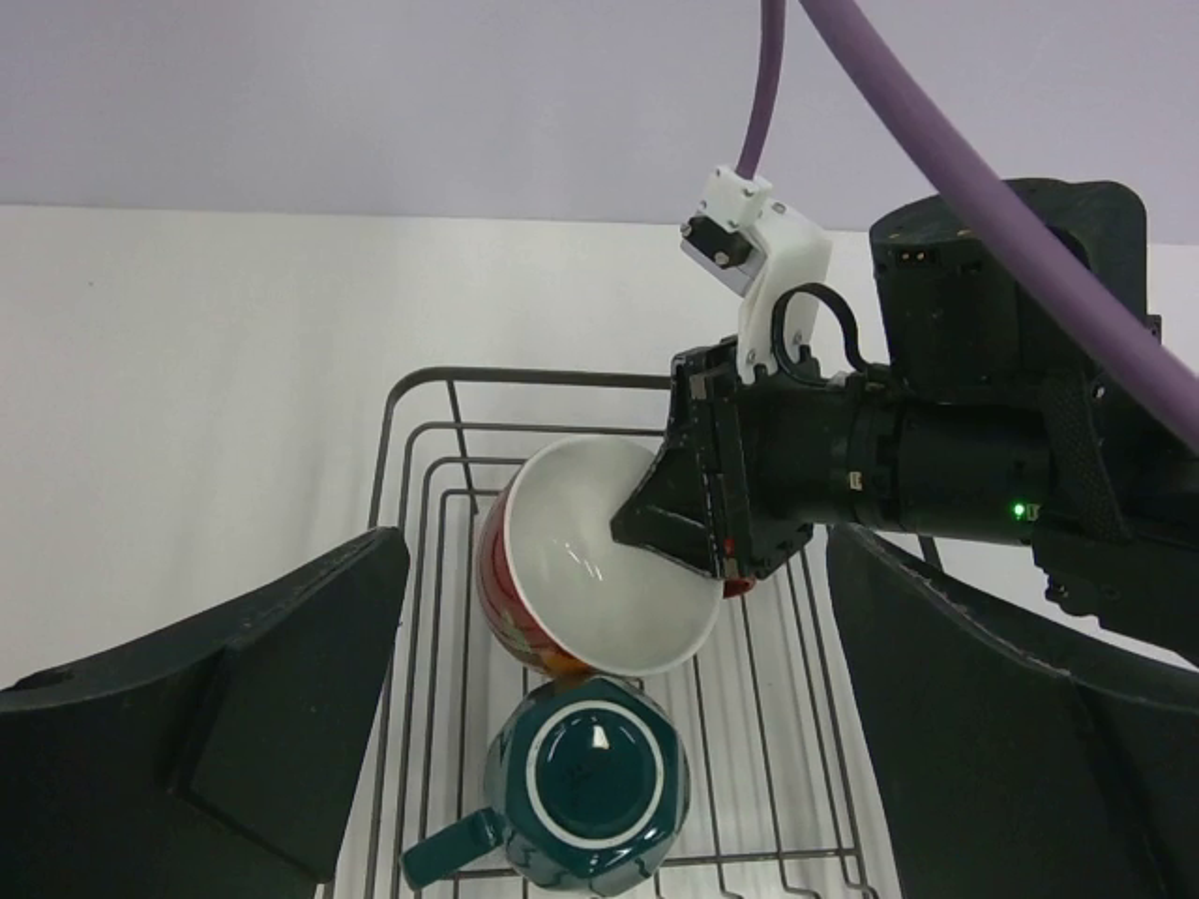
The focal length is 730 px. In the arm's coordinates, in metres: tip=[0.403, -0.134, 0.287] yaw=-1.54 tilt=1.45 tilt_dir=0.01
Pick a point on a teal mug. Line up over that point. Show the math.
Teal mug: at (585, 778)
Going straight down, the gripper lands at: (561, 705)
Gap right in the picture ~ 0.009 m
Gap up in the picture ~ -0.023 m
Picture right, in the arm's axes = (cos(yaw), sin(yaw)) = (cos(-1.54), sin(-1.54)) = (0.031, -1.000)
Picture up, in the arm's axes = (-sin(yaw), cos(yaw)) = (1.000, 0.031)
Move = gap right * picture right + gap up * picture up = 0.009 * (0.031, -1.000) + (-0.023) * (1.000, 0.031) = (-0.023, -0.010) m
Target = tip + move = (0.403, -0.134) + (-0.023, -0.010) = (0.380, -0.144) m
Distance to move = sqrt((-0.023)**2 + (-0.010)**2) = 0.025 m
Lined up before moving (within 0.02 m)? 0.025 >= 0.02, so no
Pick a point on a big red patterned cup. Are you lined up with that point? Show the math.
Big red patterned cup: at (576, 604)
Going straight down, the gripper lands at: (561, 705)
Gap right in the picture ~ 0.010 m
Gap up in the picture ~ 0.065 m
Picture right, in the arm's axes = (cos(yaw), sin(yaw)) = (cos(-1.54), sin(-1.54)) = (0.031, -1.000)
Picture up, in the arm's axes = (-sin(yaw), cos(yaw)) = (1.000, 0.031)
Move = gap right * picture right + gap up * picture up = 0.010 * (0.031, -1.000) + 0.065 * (1.000, 0.031) = (0.065, -0.008) m
Target = tip + move = (0.403, -0.134) + (0.065, -0.008) = (0.468, -0.142) m
Distance to move = sqrt(0.065**2 + (-0.008)**2) = 0.065 m
Lined up (within 0.02 m)? 0.065 >= 0.02, so no
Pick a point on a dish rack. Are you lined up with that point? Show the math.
Dish rack: at (759, 720)
Going straight down, the gripper lands at: (561, 705)
Gap right in the picture ~ 0.117 m
Gap up in the picture ~ 0.030 m (measured parallel to the ground, though from here the point appears below the landing spot)
Picture right, in the arm's axes = (cos(yaw), sin(yaw)) = (cos(-1.54), sin(-1.54)) = (0.031, -1.000)
Picture up, in the arm's axes = (-sin(yaw), cos(yaw)) = (1.000, 0.031)
Move = gap right * picture right + gap up * picture up = 0.117 * (0.031, -1.000) + 0.030 * (1.000, 0.031) = (0.034, -0.116) m
Target = tip + move = (0.403, -0.134) + (0.034, -0.116) = (0.437, -0.250) m
Distance to move = sqrt(0.034**2 + (-0.116)**2) = 0.121 m
Lined up (within 0.02 m)? 0.121 >= 0.02, so no
